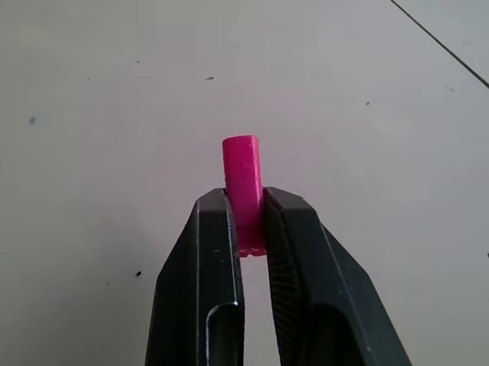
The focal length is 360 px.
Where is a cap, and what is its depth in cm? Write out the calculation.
Position in the image: (243, 185)
Endpoints: (239, 136), (249, 253)
Size in the image = √((249 − 239)² + (253 − 136)²) = 117 px
Actual size ≈ 3.1 cm
Depth = focal length × actual size ÷ size in the image = 360 × 3.1 ÷ 117 = 9.5 cm
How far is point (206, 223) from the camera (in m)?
0.074
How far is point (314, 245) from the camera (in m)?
0.067
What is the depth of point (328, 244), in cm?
6.7
